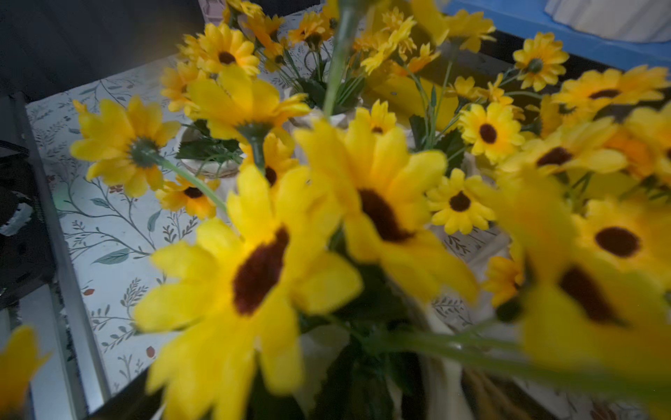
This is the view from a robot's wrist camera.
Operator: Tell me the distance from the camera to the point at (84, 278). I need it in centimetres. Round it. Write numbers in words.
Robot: Twenty-two centimetres
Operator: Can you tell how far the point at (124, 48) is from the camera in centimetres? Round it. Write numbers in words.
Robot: Forty-seven centimetres
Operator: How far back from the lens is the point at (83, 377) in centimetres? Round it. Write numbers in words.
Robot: Eighteen centimetres
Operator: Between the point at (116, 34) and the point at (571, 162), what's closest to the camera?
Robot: The point at (571, 162)
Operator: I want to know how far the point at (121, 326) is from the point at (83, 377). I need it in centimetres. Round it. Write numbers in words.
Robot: Four centimetres
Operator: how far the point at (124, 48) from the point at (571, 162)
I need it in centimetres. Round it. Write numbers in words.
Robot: Sixty-eight centimetres
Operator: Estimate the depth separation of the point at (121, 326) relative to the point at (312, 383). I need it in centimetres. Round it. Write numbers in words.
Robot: Thirteen centimetres
